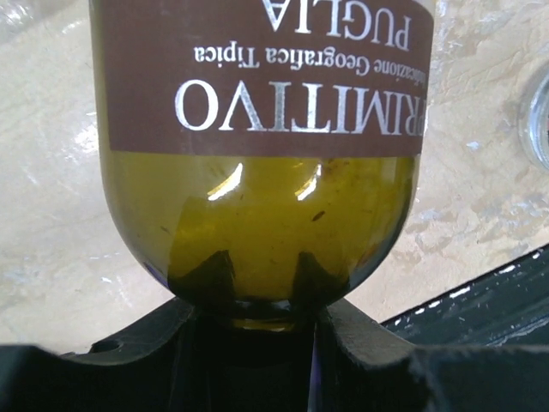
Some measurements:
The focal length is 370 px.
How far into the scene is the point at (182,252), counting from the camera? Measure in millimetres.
approximately 77 millimeters
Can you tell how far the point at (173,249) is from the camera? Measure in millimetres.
approximately 78 millimeters
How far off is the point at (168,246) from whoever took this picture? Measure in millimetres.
approximately 78 millimeters
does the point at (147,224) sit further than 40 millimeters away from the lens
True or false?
true
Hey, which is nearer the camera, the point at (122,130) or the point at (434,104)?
the point at (122,130)
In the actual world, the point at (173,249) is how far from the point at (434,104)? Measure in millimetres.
approximately 241 millimeters
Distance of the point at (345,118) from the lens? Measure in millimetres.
approximately 68 millimeters
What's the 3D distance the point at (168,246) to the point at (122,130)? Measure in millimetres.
approximately 25 millimeters
